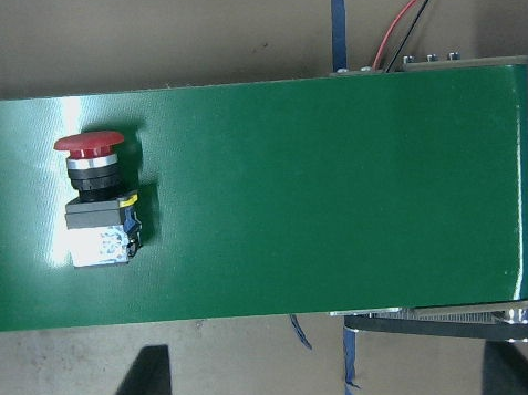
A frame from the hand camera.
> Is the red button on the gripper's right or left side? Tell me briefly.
My answer: left.
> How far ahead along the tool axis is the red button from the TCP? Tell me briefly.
Close to 0.153m.
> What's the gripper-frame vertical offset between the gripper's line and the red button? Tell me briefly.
Nudge it 0.056m up.
